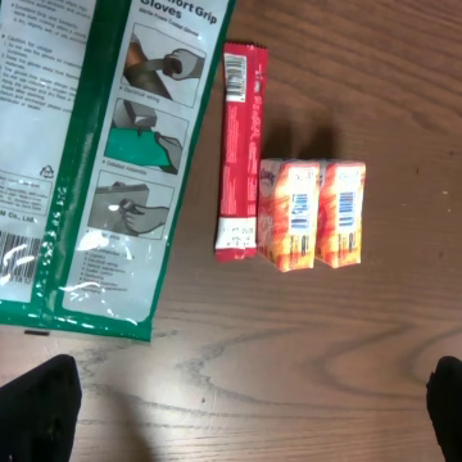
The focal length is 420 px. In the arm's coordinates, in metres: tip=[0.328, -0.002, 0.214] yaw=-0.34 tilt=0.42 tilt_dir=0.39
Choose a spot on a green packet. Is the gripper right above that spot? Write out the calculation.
Green packet: at (98, 81)
Where the gripper would land: (155, 228)
Error right in the image ≈ -0.033 m
Error up in the image ≈ 0.096 m
Image right, in the arm's axes = (cos(yaw), sin(yaw)) = (cos(-0.34), sin(-0.34)) = (0.943, -0.333)
Image up, in the arm's axes = (-sin(yaw), cos(yaw)) = (0.333, 0.943)
Move = error right × image right + error up × image up = -0.033 × (0.943, -0.333) + 0.096 × (0.333, 0.943) = (0.001, 0.102) m
New position = tip + move = (0.328, -0.002) + (0.001, 0.102) = (0.329, 0.100) m
Length of the move = √(0.001² + 0.102²) = 0.102 m
Lined up (within 0.02 m)? 0.102 ≥ 0.02, so no
